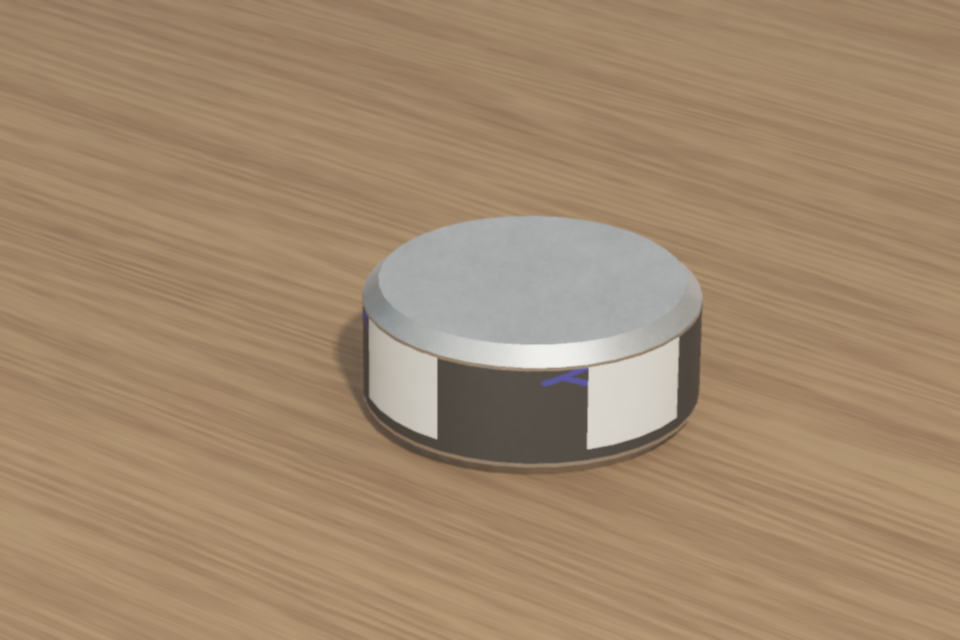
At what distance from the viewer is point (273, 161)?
105.0 cm

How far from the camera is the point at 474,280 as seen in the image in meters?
0.892

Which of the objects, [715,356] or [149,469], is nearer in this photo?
[149,469]

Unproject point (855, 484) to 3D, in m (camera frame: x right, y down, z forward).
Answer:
(0.091, 0.040, 0.870)

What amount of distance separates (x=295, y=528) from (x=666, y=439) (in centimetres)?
10.2

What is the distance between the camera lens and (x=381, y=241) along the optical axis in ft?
3.277

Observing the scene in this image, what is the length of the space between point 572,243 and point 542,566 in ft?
0.365

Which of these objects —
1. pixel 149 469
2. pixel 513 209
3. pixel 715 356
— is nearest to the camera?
pixel 149 469

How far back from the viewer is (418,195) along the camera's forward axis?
1028 millimetres

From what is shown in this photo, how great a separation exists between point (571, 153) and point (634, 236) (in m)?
0.143

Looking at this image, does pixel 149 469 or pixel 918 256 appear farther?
pixel 918 256

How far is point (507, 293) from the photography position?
2.904 ft

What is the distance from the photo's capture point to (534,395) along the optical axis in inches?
33.85

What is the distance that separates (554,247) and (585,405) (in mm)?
62

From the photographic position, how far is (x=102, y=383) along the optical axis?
36.13 inches

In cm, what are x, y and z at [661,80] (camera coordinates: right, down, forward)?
(5.6, -7.4, 111.0)

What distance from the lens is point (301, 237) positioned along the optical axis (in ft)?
3.284

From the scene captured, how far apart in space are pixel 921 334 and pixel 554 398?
0.132 m

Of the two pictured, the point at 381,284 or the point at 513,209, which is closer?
the point at 381,284

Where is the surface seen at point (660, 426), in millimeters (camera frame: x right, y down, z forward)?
(44, 26, 879)

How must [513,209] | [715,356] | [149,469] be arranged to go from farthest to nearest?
[513,209] → [715,356] → [149,469]

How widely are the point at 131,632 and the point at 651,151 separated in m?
0.309

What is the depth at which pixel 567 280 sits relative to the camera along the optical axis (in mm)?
892
